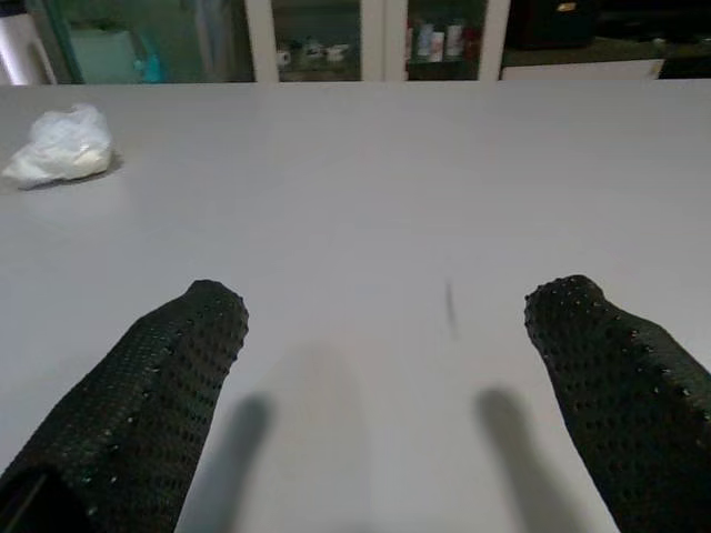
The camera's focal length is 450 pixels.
Please tell me the depth of the point at (678, 37) as seen from the camera.
Answer:
1099 mm from the camera.
how far apart the point at (678, 37) and the point at (623, 337)
Answer:
Roughly 1386 mm in a straight line.
For my depth test, please say which of the point at (623, 337) and the point at (261, 452) is the farther object.
Answer:
My answer is the point at (261, 452).
Check which of the point at (433, 428) and the point at (406, 352) is farther from the camera.
Answer:
My answer is the point at (406, 352).
Given 39 mm, is the point at (619, 385) nearer the camera than that? (yes/no)
Answer:
no
